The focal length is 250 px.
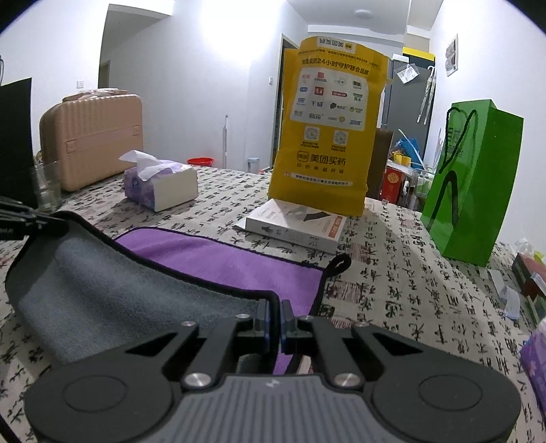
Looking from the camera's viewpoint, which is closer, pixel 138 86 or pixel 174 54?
pixel 174 54

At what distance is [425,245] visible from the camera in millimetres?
384

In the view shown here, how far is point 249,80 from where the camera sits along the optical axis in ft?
7.847

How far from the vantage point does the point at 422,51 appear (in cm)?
192.1

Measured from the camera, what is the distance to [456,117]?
0.334 metres

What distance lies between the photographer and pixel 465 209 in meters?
0.311

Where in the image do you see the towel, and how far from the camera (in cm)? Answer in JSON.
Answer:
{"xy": [218, 259], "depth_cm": 29.4}

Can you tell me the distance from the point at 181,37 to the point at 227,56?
0.837 meters

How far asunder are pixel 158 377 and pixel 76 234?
23.7 cm

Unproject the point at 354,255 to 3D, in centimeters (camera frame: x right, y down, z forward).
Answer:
(11.0, 1.3, 33.7)

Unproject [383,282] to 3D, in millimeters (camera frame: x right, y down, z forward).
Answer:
(133, 45, 287)

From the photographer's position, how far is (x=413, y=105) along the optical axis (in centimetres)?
221.7

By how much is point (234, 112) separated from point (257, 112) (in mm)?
349

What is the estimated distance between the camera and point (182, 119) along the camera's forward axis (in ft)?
9.265

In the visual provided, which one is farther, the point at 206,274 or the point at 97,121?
the point at 97,121

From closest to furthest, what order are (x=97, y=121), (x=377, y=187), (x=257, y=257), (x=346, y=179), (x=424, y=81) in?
1. (x=257, y=257)
2. (x=346, y=179)
3. (x=97, y=121)
4. (x=377, y=187)
5. (x=424, y=81)

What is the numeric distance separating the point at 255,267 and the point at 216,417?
0.242m

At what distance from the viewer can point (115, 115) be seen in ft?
1.703
